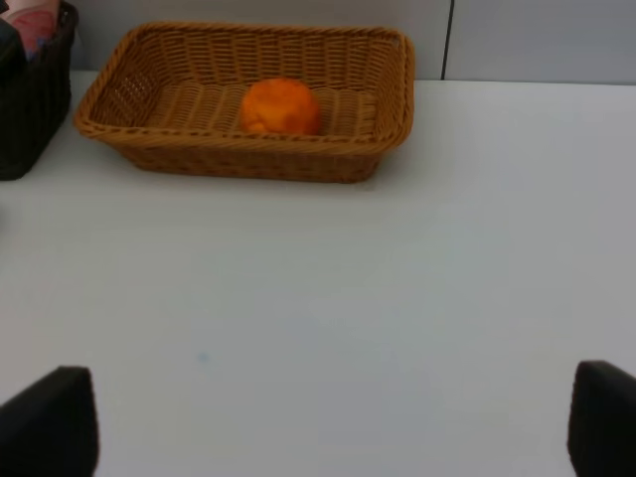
The left gripper takes the light tan basket at (238, 159) and the right gripper takes the orange at (281, 106), both held across their width. Which gripper is opened further, right arm or left arm? left arm
Would placing the light tan basket at (238, 159) require more free space than placing the orange at (281, 106)? yes
